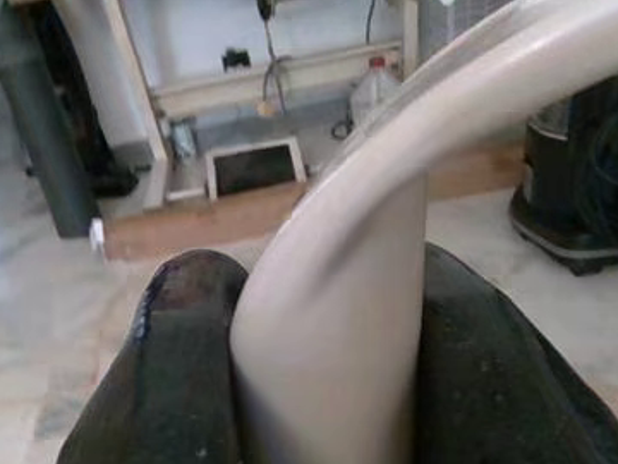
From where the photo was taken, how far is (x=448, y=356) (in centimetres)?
6.8

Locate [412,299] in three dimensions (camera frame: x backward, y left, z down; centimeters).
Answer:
(-6.7, -1.0, 0.6)

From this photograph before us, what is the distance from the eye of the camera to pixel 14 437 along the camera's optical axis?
1.090 meters

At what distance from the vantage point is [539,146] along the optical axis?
1327 millimetres

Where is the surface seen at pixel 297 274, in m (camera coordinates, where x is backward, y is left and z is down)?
(-0.062, 0.001, 0.004)

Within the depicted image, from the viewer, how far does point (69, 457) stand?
0.063 meters

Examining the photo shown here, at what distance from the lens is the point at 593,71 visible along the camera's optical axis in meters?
0.079

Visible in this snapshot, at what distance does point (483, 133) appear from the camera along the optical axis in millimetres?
68

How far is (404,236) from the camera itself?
6.3 cm

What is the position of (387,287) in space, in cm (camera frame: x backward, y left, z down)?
(-6.4, -0.7, 0.5)

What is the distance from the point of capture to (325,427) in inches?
2.72

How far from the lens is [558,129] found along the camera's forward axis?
1.289 meters

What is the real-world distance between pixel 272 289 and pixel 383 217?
0.012 metres
